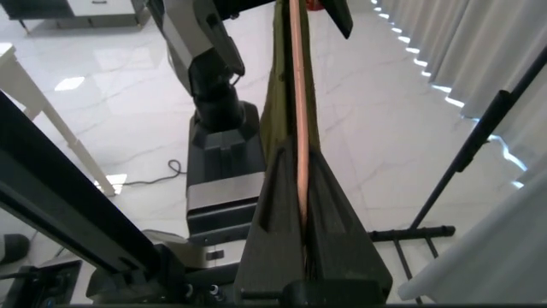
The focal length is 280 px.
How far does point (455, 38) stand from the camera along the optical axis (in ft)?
5.583

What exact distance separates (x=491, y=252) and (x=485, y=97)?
4.683ft

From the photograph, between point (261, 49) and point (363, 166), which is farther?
point (261, 49)

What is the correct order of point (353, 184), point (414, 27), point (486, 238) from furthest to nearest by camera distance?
point (414, 27) > point (353, 184) > point (486, 238)

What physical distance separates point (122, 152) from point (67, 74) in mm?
1356

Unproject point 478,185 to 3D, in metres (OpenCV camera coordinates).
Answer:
(1.032, 0.164, 1.368)

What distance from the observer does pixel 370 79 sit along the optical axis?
6.678 feet

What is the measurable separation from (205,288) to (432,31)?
229.1 centimetres

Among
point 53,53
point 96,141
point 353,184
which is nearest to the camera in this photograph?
point 353,184

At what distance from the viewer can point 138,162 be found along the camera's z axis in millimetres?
1545

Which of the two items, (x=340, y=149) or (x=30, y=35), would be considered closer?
(x=340, y=149)

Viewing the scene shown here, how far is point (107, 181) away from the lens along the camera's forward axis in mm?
1315

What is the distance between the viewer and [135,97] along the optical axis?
2004 millimetres

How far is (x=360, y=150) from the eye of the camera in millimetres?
1564

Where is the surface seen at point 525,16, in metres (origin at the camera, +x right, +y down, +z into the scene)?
(1.192, -0.641, 1.288)

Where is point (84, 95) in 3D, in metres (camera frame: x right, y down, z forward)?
(-1.452, -0.441, 2.098)

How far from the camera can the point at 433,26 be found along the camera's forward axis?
6.428ft

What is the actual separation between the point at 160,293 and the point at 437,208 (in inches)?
53.04

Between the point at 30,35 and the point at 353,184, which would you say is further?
the point at 30,35

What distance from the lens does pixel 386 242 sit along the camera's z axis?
118.9 cm

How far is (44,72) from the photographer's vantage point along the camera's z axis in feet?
7.982

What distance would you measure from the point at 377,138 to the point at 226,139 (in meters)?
1.289

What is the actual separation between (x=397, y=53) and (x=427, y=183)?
1.320 metres
